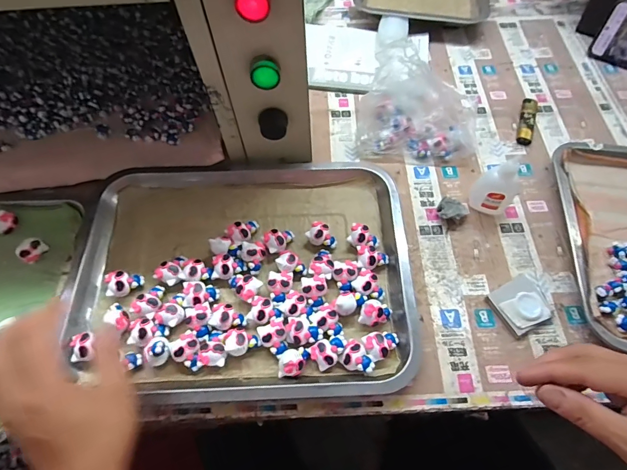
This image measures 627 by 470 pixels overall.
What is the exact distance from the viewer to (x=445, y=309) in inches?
15.46

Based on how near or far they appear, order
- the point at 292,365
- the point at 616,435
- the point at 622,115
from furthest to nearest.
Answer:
the point at 622,115, the point at 292,365, the point at 616,435

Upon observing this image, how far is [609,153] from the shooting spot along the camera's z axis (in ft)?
1.467

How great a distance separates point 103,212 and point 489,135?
48.8cm

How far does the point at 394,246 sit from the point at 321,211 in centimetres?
9.6

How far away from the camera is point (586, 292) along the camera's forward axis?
0.369 m

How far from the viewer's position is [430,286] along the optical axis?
40.8 centimetres

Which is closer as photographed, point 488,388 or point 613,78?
point 488,388

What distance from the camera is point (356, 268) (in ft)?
1.317

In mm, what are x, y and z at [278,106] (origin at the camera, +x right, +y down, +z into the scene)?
(-37, -137, 406)

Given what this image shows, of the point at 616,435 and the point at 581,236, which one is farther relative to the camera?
the point at 581,236

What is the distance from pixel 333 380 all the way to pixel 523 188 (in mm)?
330

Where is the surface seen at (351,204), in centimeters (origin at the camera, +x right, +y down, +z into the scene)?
(4.7, -3.7, 45.6)

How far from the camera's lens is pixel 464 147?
463 millimetres

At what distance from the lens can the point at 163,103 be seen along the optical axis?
51.2 centimetres

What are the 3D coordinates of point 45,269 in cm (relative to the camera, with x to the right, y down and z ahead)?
(-29.4, 3.8, 43.1)

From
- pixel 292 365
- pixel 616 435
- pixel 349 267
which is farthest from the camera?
pixel 349 267

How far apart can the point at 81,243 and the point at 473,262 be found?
1.399 ft

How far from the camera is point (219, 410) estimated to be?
0.351 m

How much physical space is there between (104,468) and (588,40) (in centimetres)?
75.7

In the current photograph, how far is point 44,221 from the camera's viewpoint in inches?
17.57

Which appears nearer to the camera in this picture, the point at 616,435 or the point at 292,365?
the point at 616,435

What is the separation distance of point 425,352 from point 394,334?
1.44 inches
